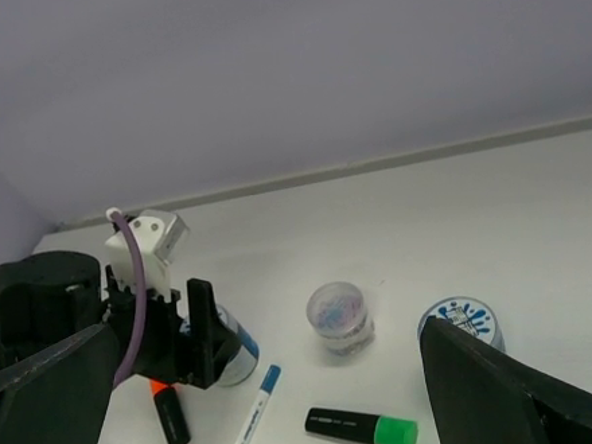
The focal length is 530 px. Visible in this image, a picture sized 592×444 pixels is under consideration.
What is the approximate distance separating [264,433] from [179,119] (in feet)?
1.515

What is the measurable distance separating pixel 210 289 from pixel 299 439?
17.0 centimetres

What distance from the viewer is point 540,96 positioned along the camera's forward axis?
0.625 m

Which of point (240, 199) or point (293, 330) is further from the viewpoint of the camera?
point (240, 199)

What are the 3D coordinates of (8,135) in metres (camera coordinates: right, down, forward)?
(-0.474, -0.143, 0.876)

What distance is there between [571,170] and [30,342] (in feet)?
1.761

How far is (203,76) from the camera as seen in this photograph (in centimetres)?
70.7

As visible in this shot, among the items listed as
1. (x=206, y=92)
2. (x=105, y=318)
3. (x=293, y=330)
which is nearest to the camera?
(x=105, y=318)

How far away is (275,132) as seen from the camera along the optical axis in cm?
75.2

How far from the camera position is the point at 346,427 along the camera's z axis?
46.1 centimetres

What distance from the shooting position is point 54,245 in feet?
3.146

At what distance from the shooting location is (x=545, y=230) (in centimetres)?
53.1

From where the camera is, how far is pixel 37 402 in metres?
0.099

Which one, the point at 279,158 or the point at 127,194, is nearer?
the point at 279,158

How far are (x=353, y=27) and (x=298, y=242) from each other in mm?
259

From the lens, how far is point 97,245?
89.1 centimetres

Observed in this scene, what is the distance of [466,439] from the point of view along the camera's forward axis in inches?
4.36

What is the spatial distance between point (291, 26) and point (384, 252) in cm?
28.1

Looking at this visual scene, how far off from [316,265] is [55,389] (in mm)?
532

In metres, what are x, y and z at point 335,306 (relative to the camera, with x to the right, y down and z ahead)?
(0.038, 0.082, 0.513)

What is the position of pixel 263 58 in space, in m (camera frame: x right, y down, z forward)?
(-0.041, -0.200, 0.669)

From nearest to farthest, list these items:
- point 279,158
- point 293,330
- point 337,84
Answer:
point 293,330 → point 337,84 → point 279,158

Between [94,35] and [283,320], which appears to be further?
[94,35]
